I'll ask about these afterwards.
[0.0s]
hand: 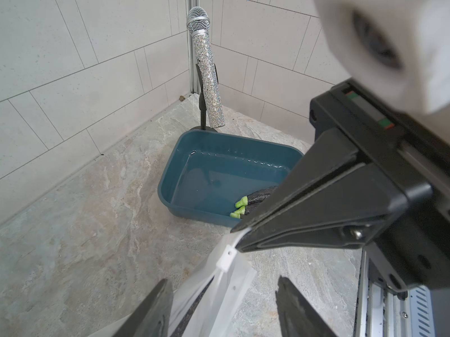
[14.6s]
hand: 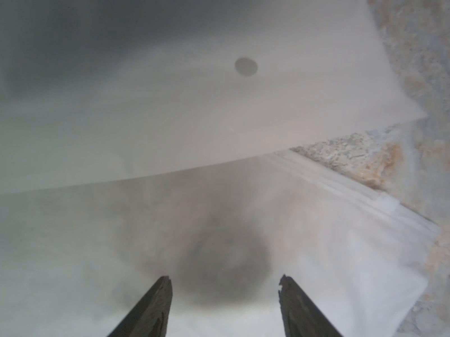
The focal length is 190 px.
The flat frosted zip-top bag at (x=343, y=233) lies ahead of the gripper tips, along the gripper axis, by 17 millimetres.
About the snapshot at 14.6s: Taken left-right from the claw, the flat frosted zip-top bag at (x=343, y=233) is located 64 millimetres to the right.
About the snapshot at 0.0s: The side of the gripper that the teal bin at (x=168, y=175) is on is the left.
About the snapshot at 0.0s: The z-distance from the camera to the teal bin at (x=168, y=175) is 449 millimetres.
